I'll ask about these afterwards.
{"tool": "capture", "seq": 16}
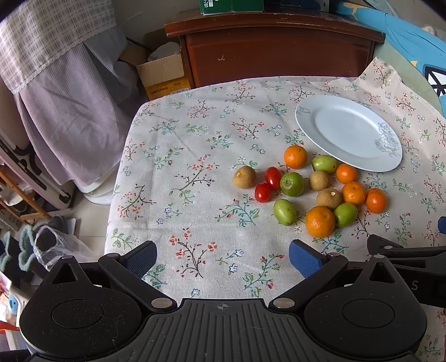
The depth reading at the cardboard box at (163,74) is 478 millimeters.
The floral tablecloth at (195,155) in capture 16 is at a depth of 305 millimeters.
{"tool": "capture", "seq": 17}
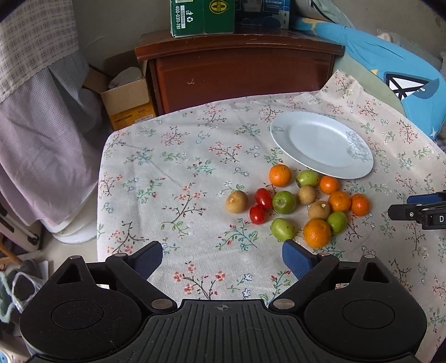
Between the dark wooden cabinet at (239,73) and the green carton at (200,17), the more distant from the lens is the dark wooden cabinet.
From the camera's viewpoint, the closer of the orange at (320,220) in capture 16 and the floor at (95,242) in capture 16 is the orange.
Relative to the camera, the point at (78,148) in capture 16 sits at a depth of 470 millimeters.
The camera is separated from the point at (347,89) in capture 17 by 417 millimeters.
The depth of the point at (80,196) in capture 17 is 484 millimeters.
